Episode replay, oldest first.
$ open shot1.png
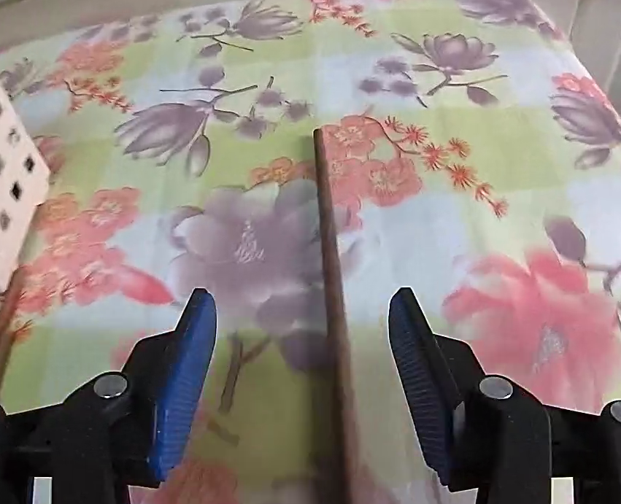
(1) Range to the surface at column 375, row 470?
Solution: It's about 5.2 in away.
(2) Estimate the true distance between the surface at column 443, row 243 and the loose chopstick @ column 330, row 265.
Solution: That's roughly 1.8 in.
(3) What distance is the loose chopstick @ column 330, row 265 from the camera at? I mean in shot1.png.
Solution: Approximately 6.9 in.
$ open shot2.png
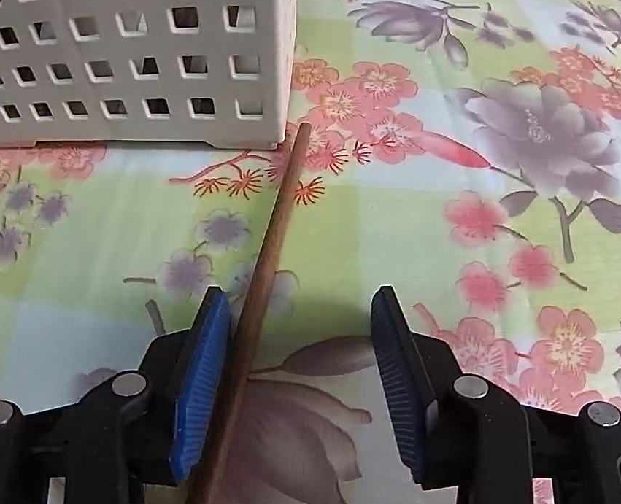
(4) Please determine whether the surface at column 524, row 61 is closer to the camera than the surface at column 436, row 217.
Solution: nope
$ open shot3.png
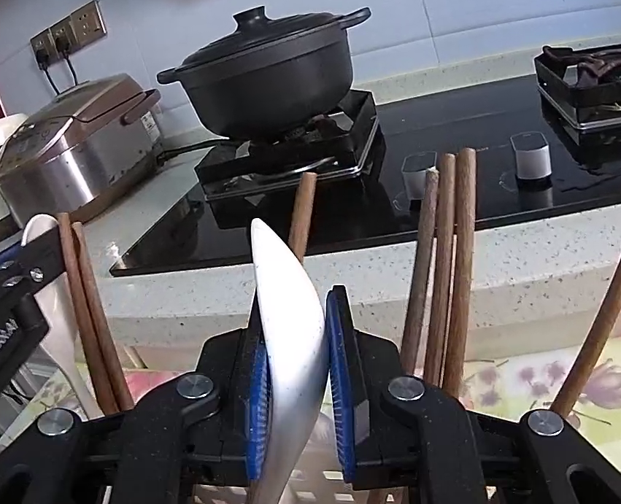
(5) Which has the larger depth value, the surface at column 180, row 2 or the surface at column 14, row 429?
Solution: The surface at column 180, row 2 is the more distant one.
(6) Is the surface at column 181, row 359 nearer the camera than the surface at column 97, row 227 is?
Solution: yep
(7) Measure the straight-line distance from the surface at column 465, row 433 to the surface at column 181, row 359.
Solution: roughly 15.9 in
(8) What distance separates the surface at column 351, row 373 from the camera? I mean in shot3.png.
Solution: The surface at column 351, row 373 sits about 3.4 in away.
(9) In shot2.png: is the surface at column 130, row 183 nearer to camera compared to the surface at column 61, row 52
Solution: nope
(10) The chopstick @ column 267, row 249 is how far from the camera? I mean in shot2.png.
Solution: The depth is 5.6 in.
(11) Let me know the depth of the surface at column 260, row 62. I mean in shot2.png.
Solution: Maybe 5.0 in.
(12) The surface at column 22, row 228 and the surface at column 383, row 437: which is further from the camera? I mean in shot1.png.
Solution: That's the surface at column 22, row 228.
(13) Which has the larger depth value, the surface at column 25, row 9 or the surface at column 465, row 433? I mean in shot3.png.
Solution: The surface at column 25, row 9 is the more distant one.
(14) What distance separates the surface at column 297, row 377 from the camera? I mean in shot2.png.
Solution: Roughly 4.9 in.
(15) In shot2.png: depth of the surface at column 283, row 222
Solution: Roughly 5.9 in.
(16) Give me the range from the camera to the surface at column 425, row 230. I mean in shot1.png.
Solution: It's 7.1 in away.
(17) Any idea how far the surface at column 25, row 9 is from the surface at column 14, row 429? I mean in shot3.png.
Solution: Roughly 40.1 in.
